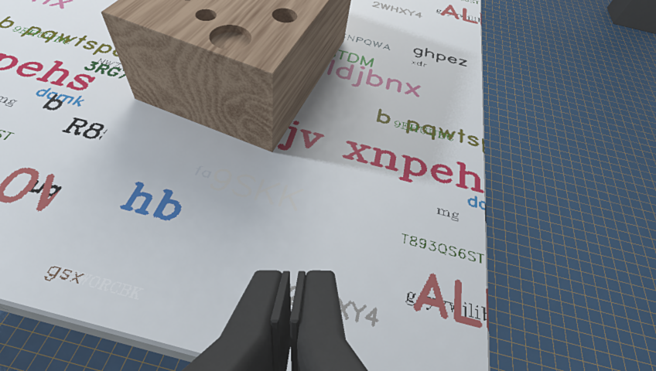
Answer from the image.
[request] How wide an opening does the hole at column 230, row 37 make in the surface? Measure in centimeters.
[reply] 2.6
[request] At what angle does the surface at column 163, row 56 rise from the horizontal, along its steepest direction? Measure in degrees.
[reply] 90
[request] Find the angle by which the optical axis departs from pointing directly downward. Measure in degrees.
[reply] 35
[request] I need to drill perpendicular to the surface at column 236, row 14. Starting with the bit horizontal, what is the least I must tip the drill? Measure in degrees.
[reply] 90
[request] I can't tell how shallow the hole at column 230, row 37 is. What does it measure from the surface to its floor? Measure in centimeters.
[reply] 0.5
